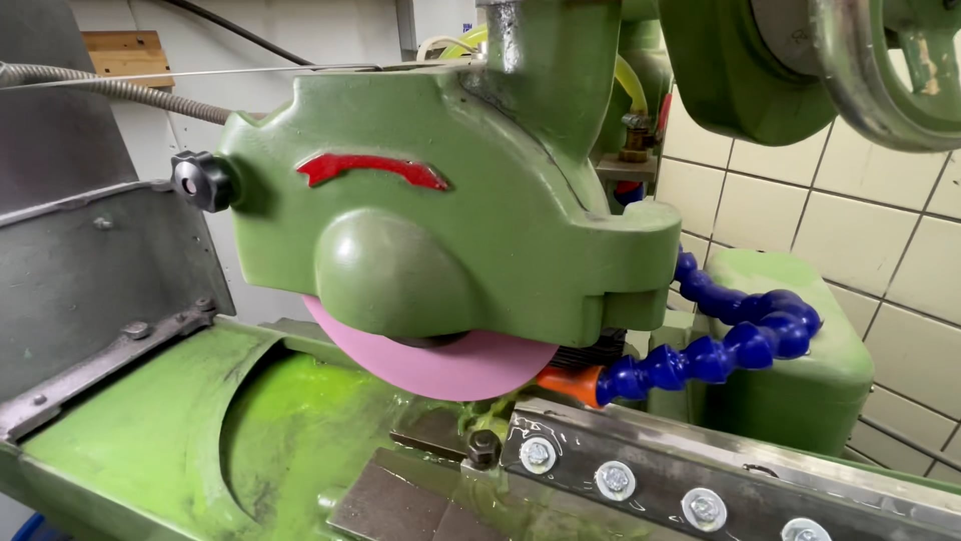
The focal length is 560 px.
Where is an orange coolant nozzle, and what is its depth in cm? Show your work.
Pixel: (573, 382)
Edge pixels: (537, 374), (596, 388)
Span in the image = sqrt((596 - 537)**2 + (388 - 374)**2) = 61 px
True span ~ 4.3 cm
Distance from the camera = focal length * true span / span in the image = 560 * 4.3 / 61 = 39.5 cm
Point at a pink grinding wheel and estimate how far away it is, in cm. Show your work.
Pixel: (442, 363)
Edge pixels: (313, 317), (536, 374)
Span in the image = sqrt((536 - 313)**2 + (374 - 317)**2) = 230 px
True span ~ 17.3 cm
Distance from the camera = focal length * true span / span in the image = 560 * 17.3 / 230 = 42.1 cm
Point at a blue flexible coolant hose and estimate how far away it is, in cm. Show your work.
Pixel: (707, 354)
Edge pixels: (596, 387), (807, 304)
Span in the image = sqrt((807 - 596)**2 + (387 - 304)**2) = 227 px
True span ~ 14.8 cm
Distance from the camera = focal length * true span / span in the image = 560 * 14.8 / 227 = 36.5 cm
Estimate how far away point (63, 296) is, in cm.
54.7
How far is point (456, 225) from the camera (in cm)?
34.4
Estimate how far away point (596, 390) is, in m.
0.395
